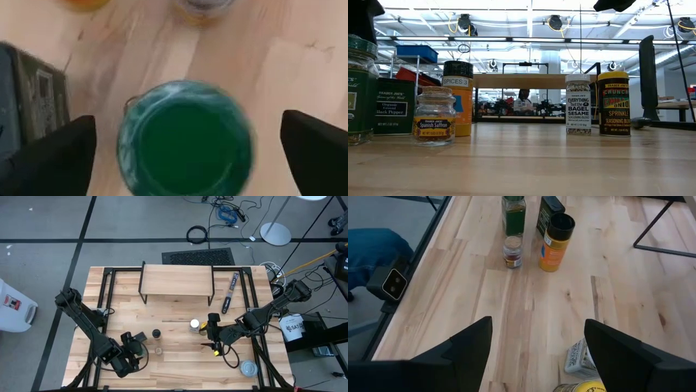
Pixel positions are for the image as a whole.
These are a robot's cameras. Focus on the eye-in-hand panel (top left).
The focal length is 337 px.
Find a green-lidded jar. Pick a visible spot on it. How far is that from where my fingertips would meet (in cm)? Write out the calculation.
Where the fingertips would meet: at (187, 129), depth ≈ 11.0 cm
Green-lidded jar: at (184, 152), depth ≈ 11.1 cm
Forward = object depth - fingertip depth = 11.1 - 11.0 = 0.1 cm
Right of the fingertips ≈ -0.1 cm
Down from the fingertips ≈ 0.8 cm
Straight-line distance = sqrt(forward^2 + right^2 + down^2) = sqrt(0.1^2 + (-0.1)^2 + 0.8^2) = 0.8 cm
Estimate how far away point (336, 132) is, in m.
0.09
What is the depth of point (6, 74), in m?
0.14
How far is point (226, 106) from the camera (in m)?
0.11
